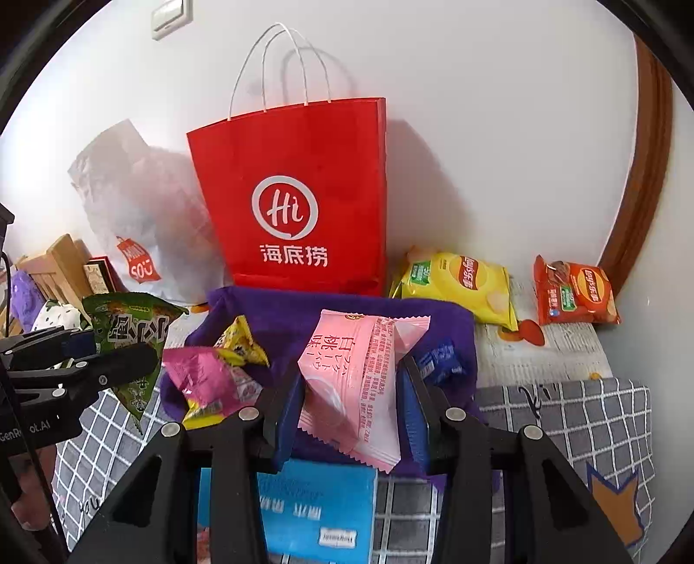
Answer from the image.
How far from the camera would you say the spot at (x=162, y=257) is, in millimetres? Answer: 313 millimetres
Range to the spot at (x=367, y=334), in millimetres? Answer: 106 millimetres
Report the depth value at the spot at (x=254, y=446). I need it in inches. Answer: 2.6 inches
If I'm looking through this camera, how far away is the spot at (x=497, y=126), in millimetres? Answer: 275 millimetres
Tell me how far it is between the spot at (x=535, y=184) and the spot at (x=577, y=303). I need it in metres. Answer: 0.201 metres
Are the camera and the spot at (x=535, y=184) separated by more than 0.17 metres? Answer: Yes
